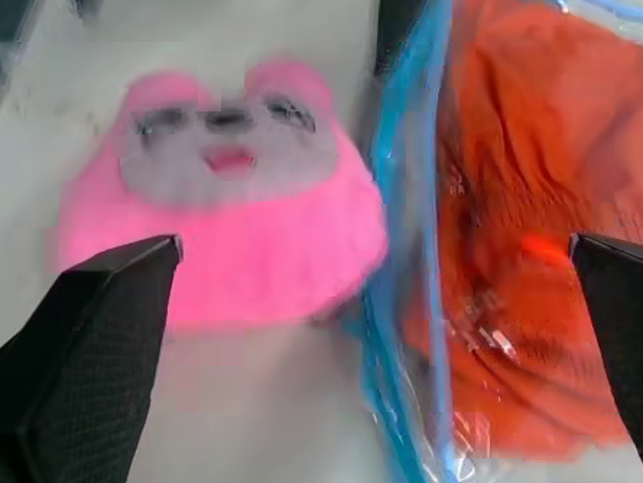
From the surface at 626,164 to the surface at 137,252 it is 0.204 metres.
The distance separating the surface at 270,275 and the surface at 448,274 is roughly 0.071 metres.
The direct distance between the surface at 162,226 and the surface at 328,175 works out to 0.045 metres.
